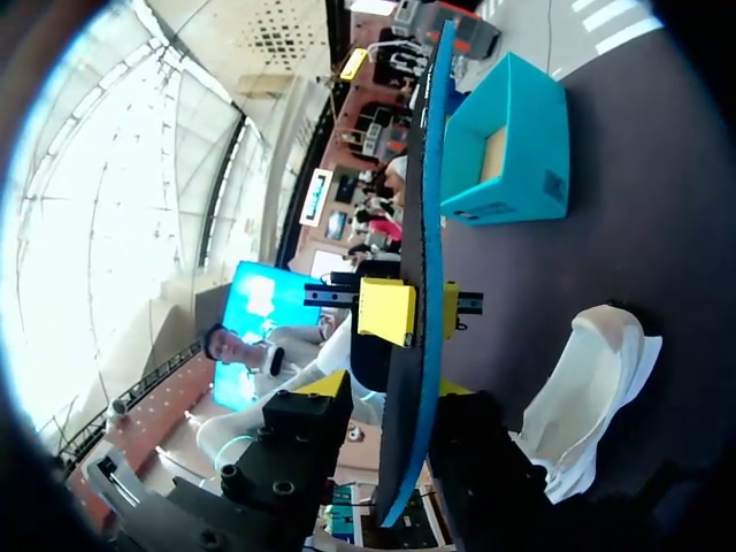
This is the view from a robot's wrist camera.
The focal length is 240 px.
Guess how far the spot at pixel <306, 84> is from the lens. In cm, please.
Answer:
about 445 cm
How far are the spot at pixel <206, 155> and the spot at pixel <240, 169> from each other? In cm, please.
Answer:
about 113 cm
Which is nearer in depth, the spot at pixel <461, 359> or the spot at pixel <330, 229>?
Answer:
the spot at pixel <461, 359>
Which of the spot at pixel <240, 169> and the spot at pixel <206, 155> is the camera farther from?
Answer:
the spot at pixel <240, 169>
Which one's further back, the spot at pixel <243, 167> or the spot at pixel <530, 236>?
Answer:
the spot at pixel <243, 167>
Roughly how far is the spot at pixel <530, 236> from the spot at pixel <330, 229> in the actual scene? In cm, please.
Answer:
about 660 cm
